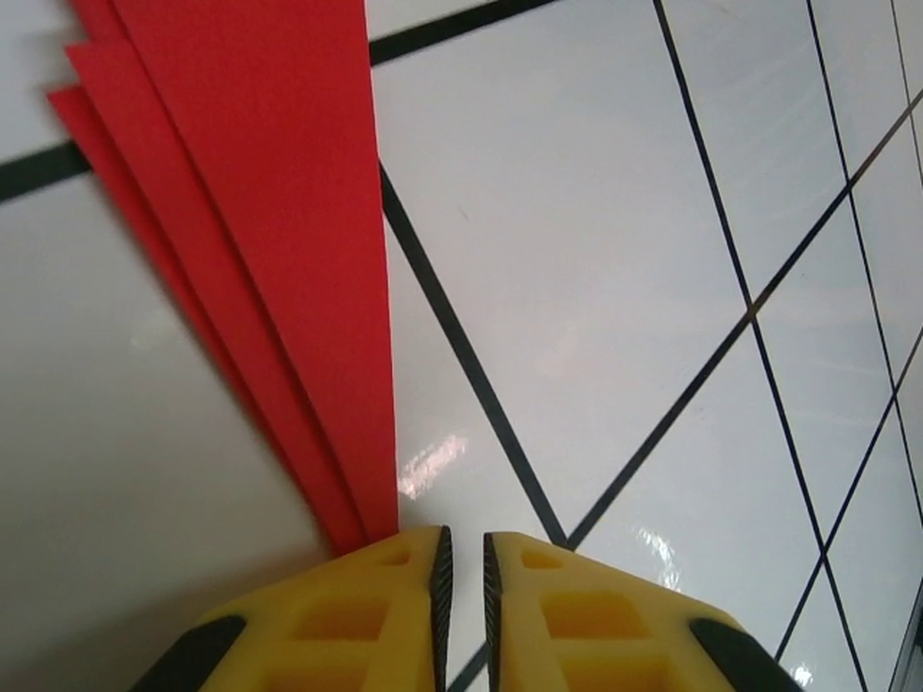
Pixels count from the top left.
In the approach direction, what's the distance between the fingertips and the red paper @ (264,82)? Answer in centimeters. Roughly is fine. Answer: 2 centimeters ahead.
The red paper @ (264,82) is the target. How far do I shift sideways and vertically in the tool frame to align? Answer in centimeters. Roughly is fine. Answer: Shift 3 centimeters to the left and 7 centimeters up.
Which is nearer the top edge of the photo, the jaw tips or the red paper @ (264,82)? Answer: The red paper @ (264,82) is nearer the top of the photo than the jaw tips.
